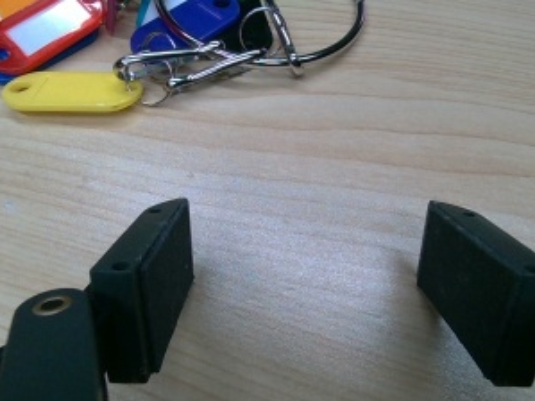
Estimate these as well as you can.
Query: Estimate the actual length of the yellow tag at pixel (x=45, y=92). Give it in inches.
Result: Around 1.9 in long.
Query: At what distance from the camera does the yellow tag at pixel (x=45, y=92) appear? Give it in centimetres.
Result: Roughly 13.3 cm from the viewpoint.
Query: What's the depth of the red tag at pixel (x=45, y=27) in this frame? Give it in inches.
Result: Maybe 5.6 in.
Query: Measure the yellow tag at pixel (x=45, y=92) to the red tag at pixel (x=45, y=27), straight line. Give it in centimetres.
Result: Close to 2.9 cm.
